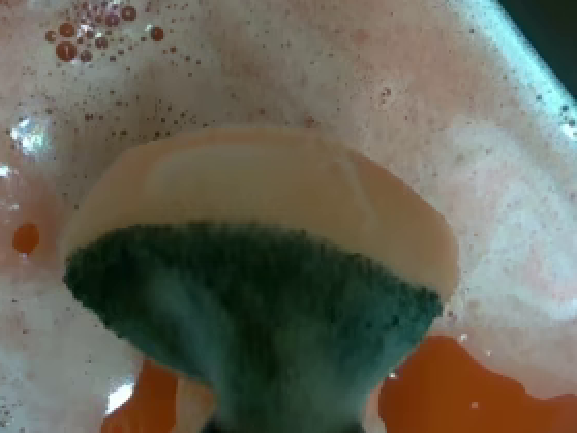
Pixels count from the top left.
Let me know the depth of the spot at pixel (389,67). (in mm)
It's about 165 millimeters away.
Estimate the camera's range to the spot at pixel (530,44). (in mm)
The depth is 169 millimeters.
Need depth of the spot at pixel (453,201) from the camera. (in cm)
I'd say 18.0 centimeters.
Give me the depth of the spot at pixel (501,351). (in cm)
Somewhere near 19.8 centimeters.
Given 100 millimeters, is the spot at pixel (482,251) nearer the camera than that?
No.
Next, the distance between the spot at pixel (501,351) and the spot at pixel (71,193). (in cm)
12.8 centimeters or so.
